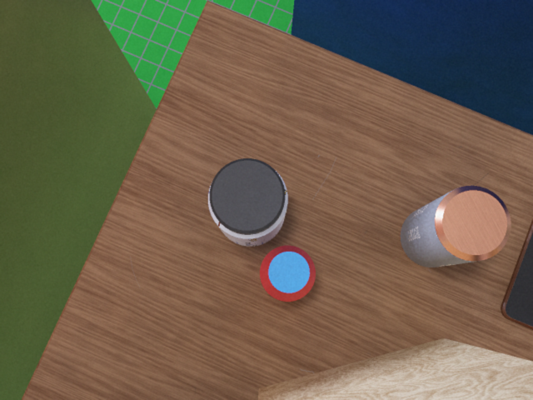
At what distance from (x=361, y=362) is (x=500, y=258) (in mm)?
153

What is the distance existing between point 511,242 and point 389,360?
0.159m

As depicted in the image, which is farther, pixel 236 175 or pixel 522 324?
pixel 522 324

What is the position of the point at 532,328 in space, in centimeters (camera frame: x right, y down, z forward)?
(22.8, 11.1, 59.3)

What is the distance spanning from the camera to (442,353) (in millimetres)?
515

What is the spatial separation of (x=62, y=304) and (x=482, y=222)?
953mm

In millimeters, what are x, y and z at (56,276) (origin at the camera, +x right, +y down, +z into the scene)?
(-349, 127, 1147)

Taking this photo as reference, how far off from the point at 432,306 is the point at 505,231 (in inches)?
5.74

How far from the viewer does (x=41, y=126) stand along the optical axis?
83.9 centimetres

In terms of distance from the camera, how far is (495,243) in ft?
1.559

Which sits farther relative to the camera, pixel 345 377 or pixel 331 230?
pixel 331 230

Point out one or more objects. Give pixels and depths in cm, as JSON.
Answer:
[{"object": "bottle", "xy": [287, 273], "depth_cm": 50.3}]

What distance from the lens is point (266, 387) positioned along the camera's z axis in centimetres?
58.9

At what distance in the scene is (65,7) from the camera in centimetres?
76.9

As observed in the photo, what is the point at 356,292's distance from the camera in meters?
0.604

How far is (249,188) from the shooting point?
1.648 feet

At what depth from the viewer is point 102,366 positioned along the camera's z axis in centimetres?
59.5

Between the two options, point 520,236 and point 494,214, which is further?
point 520,236
